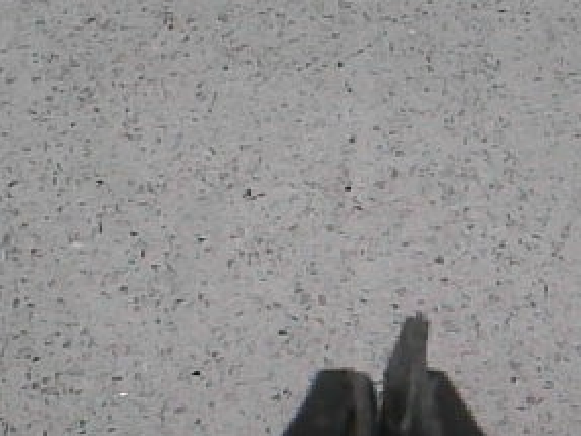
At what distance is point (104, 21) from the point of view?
0.38 m

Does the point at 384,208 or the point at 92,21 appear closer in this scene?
the point at 384,208

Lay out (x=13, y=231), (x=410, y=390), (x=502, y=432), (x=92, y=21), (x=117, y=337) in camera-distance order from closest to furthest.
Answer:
(x=410, y=390) < (x=502, y=432) < (x=117, y=337) < (x=13, y=231) < (x=92, y=21)

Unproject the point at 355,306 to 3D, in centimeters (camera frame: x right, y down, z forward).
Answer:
(2.1, 2.8, 31.4)

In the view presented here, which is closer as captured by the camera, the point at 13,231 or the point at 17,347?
the point at 17,347

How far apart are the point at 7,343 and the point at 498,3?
210 mm

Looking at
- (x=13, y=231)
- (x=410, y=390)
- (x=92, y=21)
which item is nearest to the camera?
(x=410, y=390)

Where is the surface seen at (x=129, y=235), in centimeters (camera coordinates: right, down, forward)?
(-5.2, 0.6, 33.2)

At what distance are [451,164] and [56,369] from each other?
0.14 m

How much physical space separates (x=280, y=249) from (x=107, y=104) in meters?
0.09

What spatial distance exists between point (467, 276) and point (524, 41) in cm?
10.0

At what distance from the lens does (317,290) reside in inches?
12.50

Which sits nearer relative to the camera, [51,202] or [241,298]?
[241,298]

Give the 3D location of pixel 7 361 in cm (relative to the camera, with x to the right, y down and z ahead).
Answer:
(-8.5, 4.3, 31.4)

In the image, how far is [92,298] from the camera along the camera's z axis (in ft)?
1.06

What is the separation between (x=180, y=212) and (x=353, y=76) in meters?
0.08

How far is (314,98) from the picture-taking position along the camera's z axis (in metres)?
0.35

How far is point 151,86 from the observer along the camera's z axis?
0.36 metres

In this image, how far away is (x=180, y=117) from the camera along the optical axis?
1.163 feet

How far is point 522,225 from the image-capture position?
0.32m

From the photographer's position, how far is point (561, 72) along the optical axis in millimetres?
354

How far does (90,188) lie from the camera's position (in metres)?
0.34

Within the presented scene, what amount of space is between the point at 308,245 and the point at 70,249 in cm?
7.6
